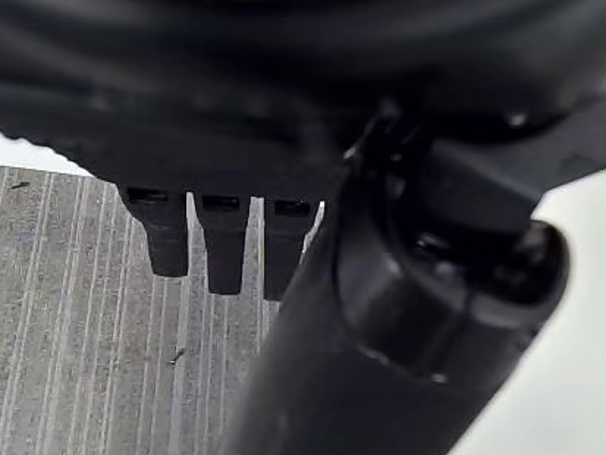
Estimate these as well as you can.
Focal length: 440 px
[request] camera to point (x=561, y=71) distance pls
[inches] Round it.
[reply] Roughly 2 in from the viewpoint.
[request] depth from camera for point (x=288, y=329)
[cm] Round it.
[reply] It's roughly 6 cm from the lens.
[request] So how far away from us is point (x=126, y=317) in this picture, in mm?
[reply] Somewhere near 594 mm.
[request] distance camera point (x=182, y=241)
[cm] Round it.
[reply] Looks like 13 cm.
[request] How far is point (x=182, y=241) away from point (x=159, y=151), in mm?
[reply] Best guess: 70 mm.
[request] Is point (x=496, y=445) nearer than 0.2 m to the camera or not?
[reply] no
